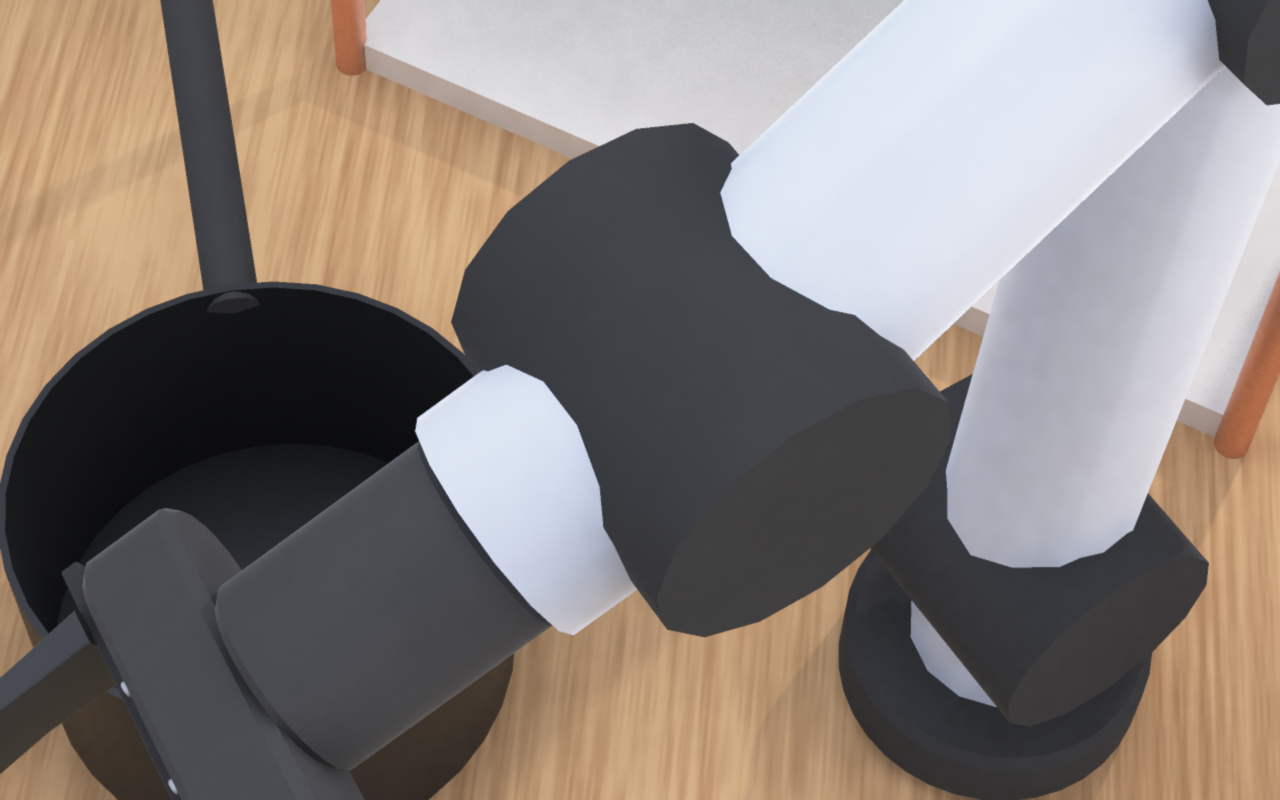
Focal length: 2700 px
* **pixel column 3, row 489 depth estimate (millimetres):** 1028
* **pixel column 220, row 198 z distance from camera (millimetres):** 1100
* **which farther pixel column 1242, row 642 vs pixel column 1051, row 301:** pixel column 1242, row 642
